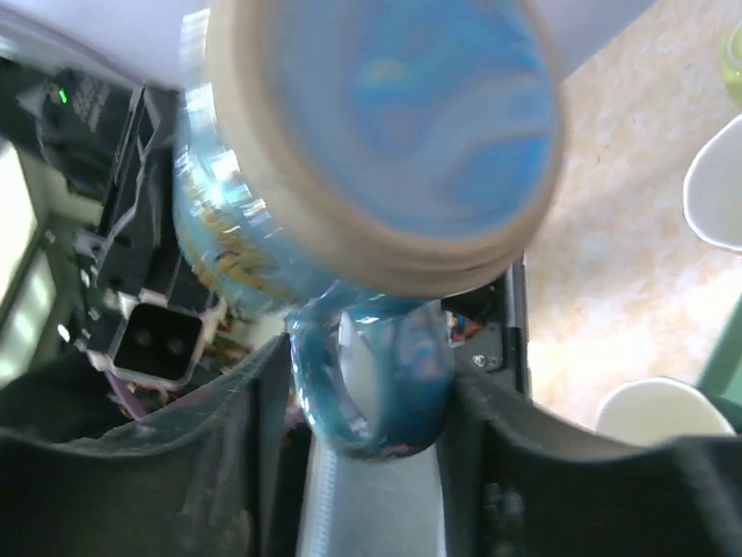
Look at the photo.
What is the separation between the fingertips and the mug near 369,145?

0.081 metres

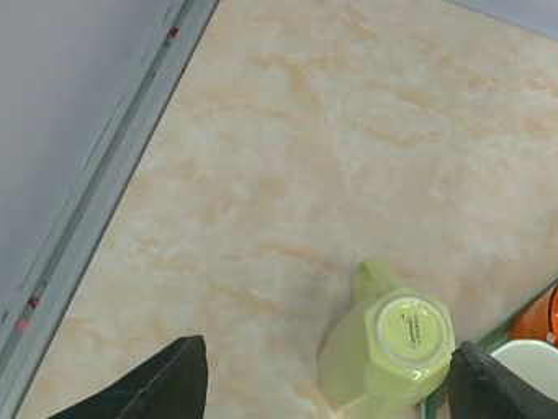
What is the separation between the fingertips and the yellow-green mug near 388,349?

0.252 metres

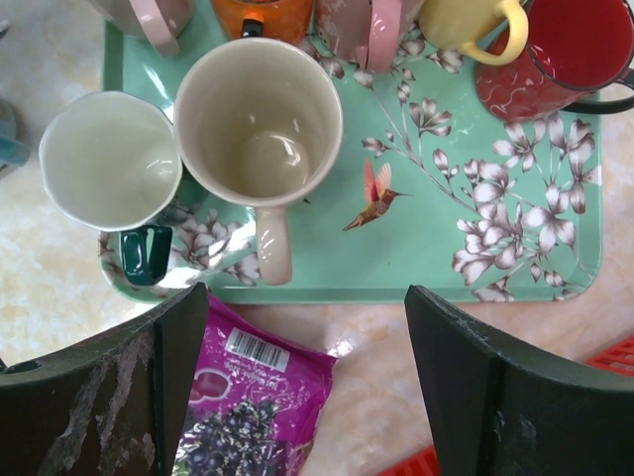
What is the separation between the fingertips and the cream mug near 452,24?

0.283 metres

